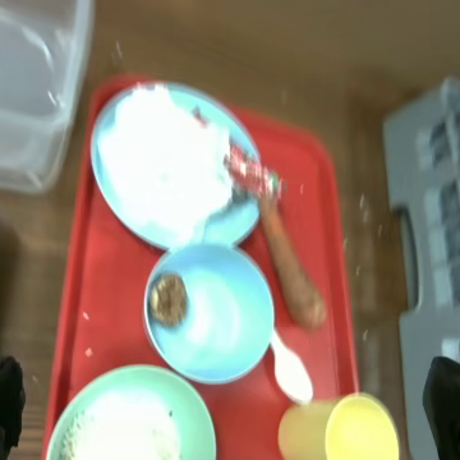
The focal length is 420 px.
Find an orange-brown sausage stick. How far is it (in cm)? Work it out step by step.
Location: (300, 294)
Edge pixels: (259, 210), (316, 326)
Apparent span = sqrt((316 - 259)^2 + (326 - 210)^2) = 129 px
Actual span: about 12.8 cm
Depth = focal length * actual span / apparent span = 420 * 12.8 / 129 = 41.7 cm
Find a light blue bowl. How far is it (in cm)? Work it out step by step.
Location: (214, 349)
Edge pixels: (209, 244), (209, 382)
Apparent span = 382 - 244 = 138 px
Actual span: about 11.7 cm
Depth = focal length * actual span / apparent span = 420 * 11.7 / 138 = 35.6 cm
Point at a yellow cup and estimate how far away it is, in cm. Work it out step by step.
Location: (341, 428)
Edge pixels: (279, 426), (394, 426)
Apparent span = 394 - 279 = 115 px
Actual span: about 9.9 cm
Depth = focal length * actual span / apparent span = 420 * 9.9 / 115 = 36.2 cm
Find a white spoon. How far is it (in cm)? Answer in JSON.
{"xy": [293, 377], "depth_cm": 40.1}
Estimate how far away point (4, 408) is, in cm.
8.8
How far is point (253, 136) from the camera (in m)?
0.495
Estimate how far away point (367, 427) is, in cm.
34.6
